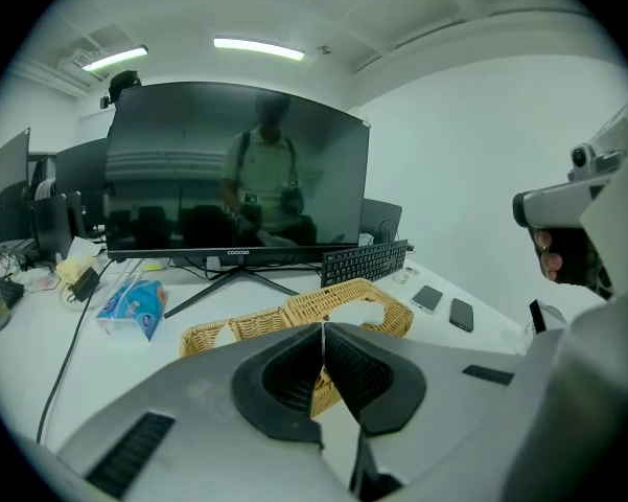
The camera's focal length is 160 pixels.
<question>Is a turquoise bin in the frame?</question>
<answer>No</answer>
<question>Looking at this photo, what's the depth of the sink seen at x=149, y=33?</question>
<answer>I don't see the sink anywhere in the frame.</answer>
